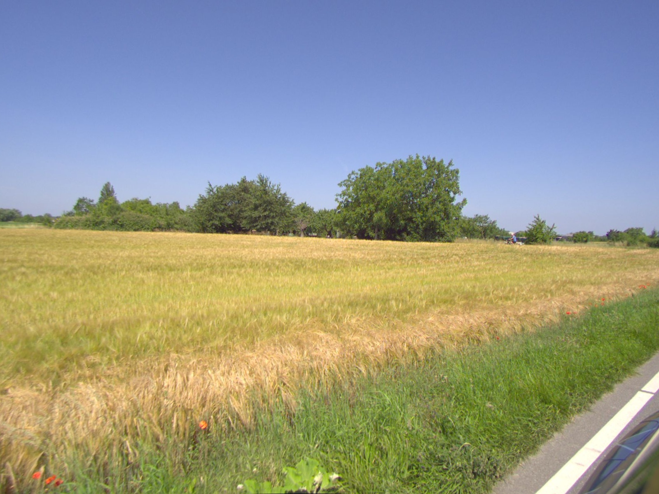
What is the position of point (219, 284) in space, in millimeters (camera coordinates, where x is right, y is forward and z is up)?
(-3429, 12522, -1123)

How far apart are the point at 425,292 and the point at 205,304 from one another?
5.95 metres

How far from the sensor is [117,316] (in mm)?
8154

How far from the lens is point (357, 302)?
9493 mm

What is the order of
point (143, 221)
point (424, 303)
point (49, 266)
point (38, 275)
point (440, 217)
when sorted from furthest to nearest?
point (143, 221) → point (440, 217) → point (49, 266) → point (38, 275) → point (424, 303)

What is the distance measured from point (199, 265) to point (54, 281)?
6.29m

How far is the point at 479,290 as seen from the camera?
1218 centimetres

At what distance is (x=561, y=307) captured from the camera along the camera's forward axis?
30.0ft

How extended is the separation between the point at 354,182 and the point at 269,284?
3959cm

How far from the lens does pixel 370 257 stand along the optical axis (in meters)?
25.1

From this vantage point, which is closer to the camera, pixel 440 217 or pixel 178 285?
pixel 178 285

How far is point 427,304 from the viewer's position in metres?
9.22

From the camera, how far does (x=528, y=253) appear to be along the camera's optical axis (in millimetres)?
33301

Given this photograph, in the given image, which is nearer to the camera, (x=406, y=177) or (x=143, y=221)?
(x=406, y=177)

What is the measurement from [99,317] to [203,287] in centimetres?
414

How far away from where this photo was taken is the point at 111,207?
63.4 meters

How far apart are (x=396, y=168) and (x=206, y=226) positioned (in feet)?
96.1

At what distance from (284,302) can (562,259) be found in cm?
2586

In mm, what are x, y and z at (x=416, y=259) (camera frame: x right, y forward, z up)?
(5189, 24911, -742)

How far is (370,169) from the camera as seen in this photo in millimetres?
50376

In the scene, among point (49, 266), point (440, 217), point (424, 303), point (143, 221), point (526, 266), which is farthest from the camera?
point (143, 221)

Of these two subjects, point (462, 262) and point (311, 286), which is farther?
point (462, 262)

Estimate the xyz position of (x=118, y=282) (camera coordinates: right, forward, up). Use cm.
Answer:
(-634, 1188, -102)
